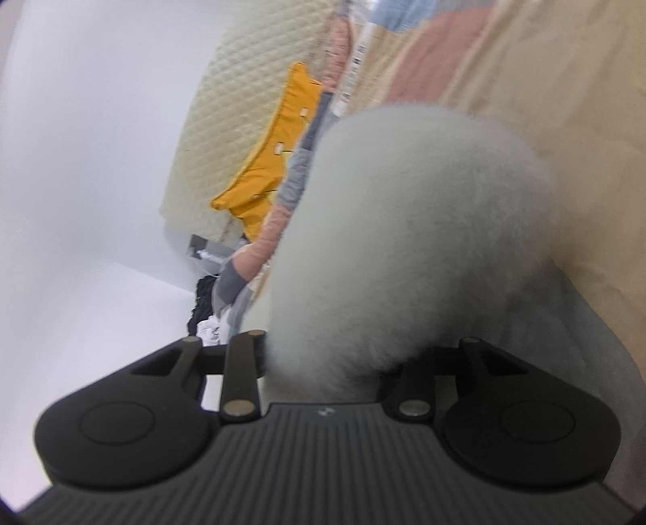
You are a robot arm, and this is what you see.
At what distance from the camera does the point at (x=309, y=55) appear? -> Around 97.8 centimetres
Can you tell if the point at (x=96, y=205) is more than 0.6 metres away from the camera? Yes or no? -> Yes
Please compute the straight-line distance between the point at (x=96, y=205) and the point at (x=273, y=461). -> Around 187.7 centimetres
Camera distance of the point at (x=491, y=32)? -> Around 23.1 centimetres
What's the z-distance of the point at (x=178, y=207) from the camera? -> Around 132.6 centimetres
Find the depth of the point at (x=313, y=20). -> Around 90.7 centimetres
